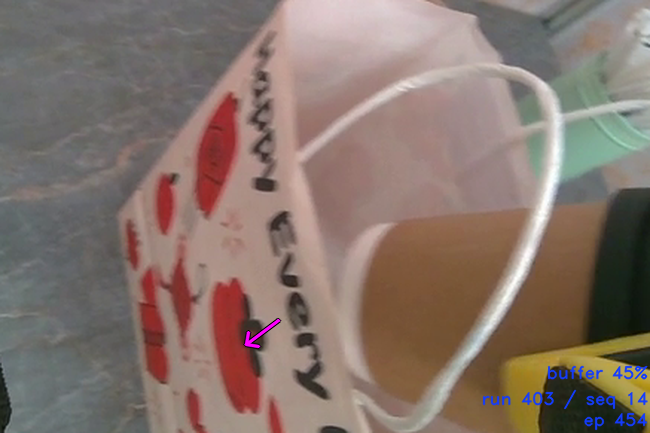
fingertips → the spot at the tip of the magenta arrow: 6 inches.
